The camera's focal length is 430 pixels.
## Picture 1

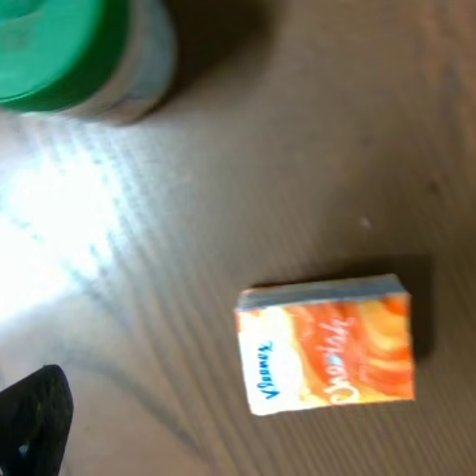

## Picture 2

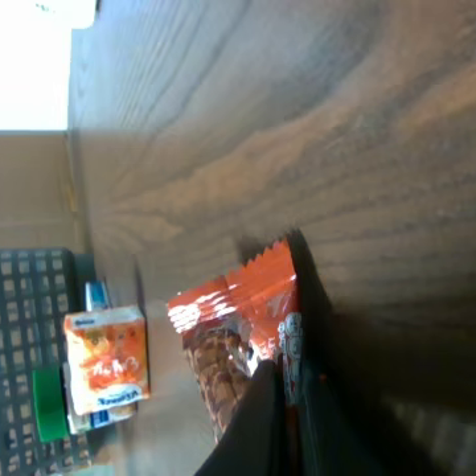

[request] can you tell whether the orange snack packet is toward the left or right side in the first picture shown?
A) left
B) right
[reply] B) right
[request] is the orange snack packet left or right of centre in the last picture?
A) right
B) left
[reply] B) left
